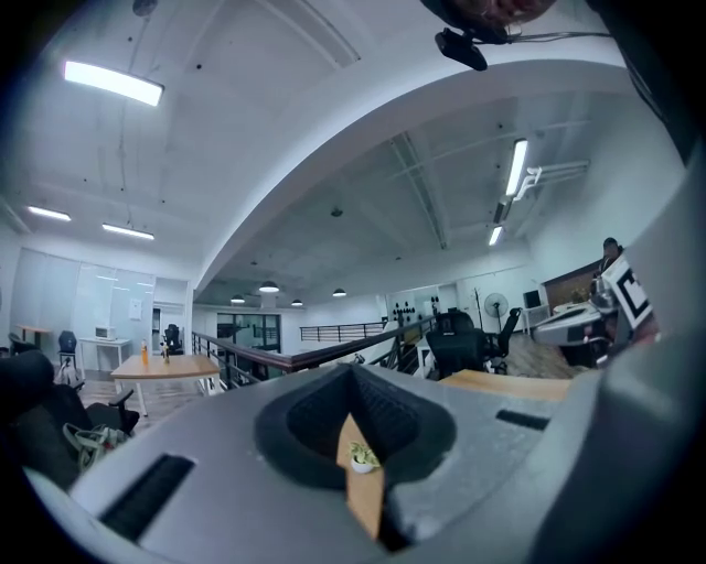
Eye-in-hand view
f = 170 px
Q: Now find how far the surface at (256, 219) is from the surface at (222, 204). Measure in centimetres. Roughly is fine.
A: 241
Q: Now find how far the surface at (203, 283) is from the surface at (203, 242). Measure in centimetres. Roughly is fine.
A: 148
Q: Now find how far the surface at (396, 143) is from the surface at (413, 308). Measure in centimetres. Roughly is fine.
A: 502
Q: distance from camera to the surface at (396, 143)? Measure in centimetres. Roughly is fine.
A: 195
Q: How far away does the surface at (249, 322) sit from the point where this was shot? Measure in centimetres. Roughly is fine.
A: 583
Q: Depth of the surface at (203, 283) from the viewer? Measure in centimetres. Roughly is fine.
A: 299
